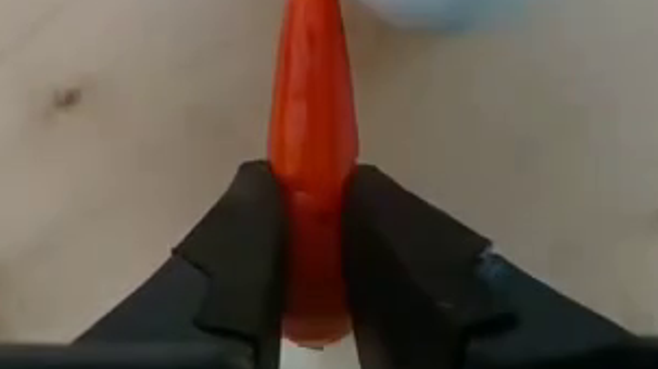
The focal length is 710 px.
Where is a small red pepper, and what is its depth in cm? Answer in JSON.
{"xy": [311, 144], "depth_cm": 9.7}
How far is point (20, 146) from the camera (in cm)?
13.7
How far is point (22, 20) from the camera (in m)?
0.133
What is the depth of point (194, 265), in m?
0.072
